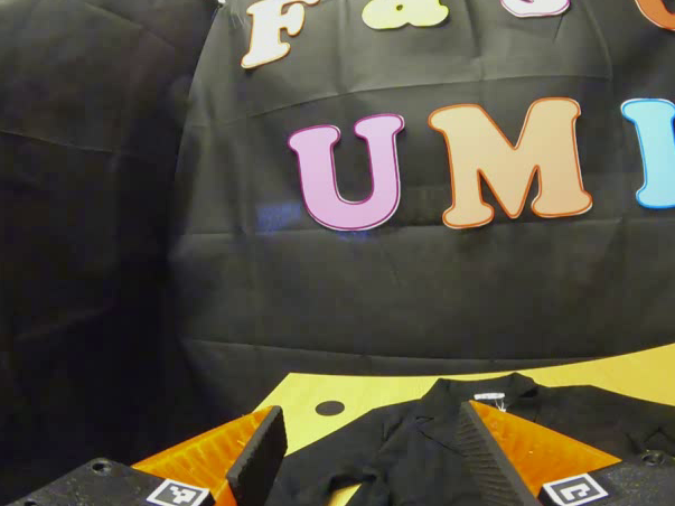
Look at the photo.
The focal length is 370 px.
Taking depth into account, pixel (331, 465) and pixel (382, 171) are 0.653 meters apart.
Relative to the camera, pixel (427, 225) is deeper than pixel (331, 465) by 0.350 meters.
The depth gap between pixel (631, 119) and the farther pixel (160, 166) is 0.327 meters.
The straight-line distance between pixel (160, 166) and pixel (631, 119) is 1.156 meters.
